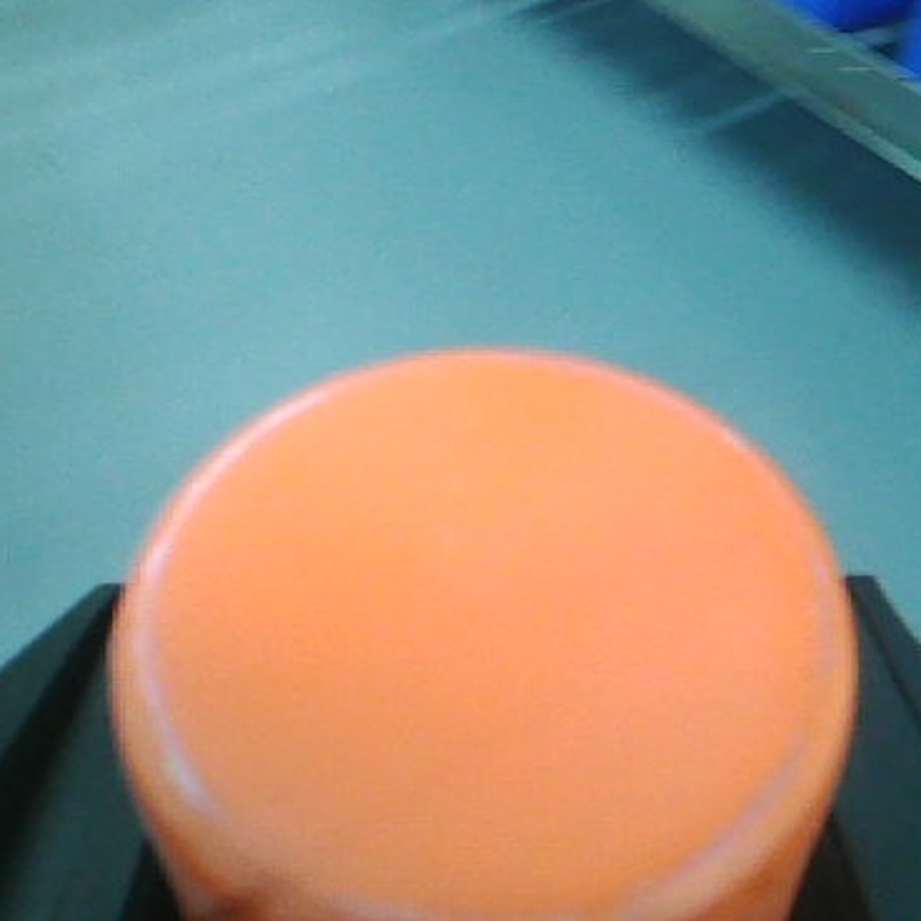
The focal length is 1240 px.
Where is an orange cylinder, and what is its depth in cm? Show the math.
Pixel: (481, 604)
Edges: (108, 656), (857, 656)
Span in the image = 857 - 108 = 749 px
True span ~ 5.1 cm
Distance = focal length * true span / span in the image = 1240 * 5.1 / 749 = 8.4 cm
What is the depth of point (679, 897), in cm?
7.0
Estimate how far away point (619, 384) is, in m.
0.10
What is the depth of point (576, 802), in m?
0.07
